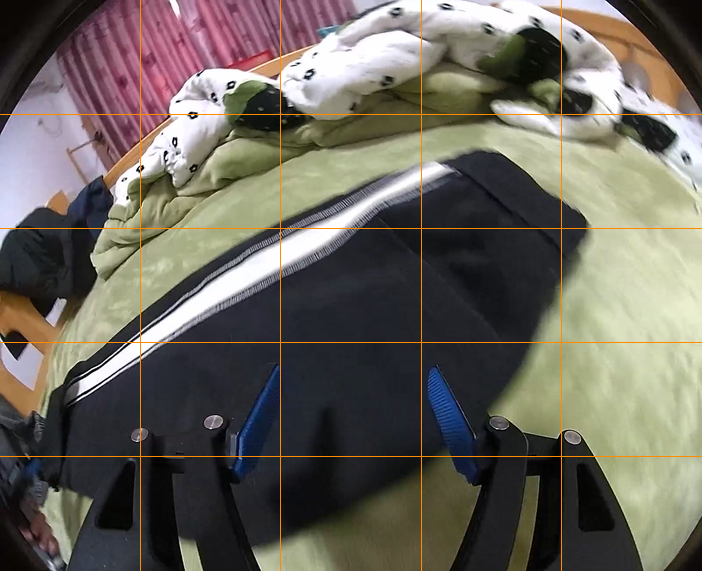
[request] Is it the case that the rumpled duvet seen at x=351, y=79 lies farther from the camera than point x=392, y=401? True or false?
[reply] True.
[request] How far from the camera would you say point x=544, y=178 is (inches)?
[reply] Around 9.9 in.
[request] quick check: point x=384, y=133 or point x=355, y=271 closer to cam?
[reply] Point x=355, y=271.
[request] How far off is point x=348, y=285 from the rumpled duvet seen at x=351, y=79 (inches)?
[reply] Around 14.4 in.
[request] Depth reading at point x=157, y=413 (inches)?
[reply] Around 7.2 in.
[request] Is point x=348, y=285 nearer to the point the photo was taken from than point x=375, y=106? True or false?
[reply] True.
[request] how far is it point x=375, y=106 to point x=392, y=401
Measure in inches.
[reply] Around 20.2 in.
